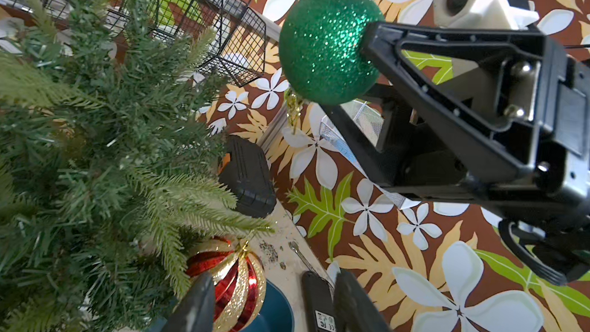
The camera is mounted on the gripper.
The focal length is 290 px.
Query: Suppose the red-and-gold striped ornament and the tree swapped spots. In the image, which side of the tree would the red-and-gold striped ornament then be on: right or left?
Result: Left
Query: If crop_x is updated from the green ball's center x to the tree's center x, does the crop move toward the left or right?
Result: Left
Query: If someone viewed this photo upside down, would the red-and-gold striped ornament look lower than the green ball to them?
Result: No
Query: Shifting the green ball which way, left or right in the camera view, would widen the horizontal gap between it and the red-and-gold striped ornament?
Result: Right
Query: Suppose the green ball and the red-and-gold striped ornament were aligned directly in front of the lens, one behind the other. Which would hide the other, the red-and-gold striped ornament or the green ball?
Result: The green ball
Query: Suppose a depth-based mist overlay is applied to the picture. Which of the green ball or the tree would be hidden less by the mist?
Result: The green ball
